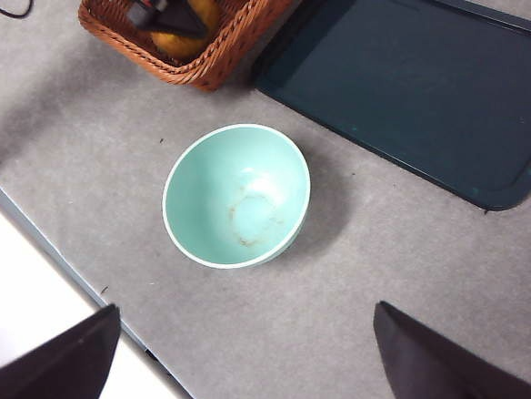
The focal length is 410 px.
To place the bowl at pixel (223, 183) at the plate at pixel (405, 92), the robot would have to move it horizontally to the right in the image.
the on-screen vertical direction for getting the bowl at pixel (223, 183) to the plate at pixel (405, 92) is up
